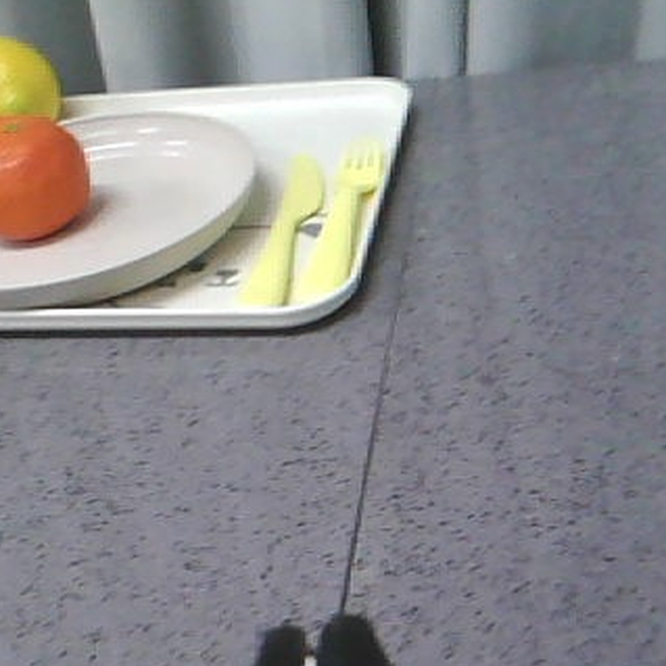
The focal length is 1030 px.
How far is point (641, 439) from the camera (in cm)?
37.9
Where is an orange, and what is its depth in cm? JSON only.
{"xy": [17, 170], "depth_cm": 52.4}
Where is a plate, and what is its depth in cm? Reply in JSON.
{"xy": [172, 176], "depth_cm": 60.0}
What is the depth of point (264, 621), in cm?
33.3
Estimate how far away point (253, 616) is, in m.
0.335
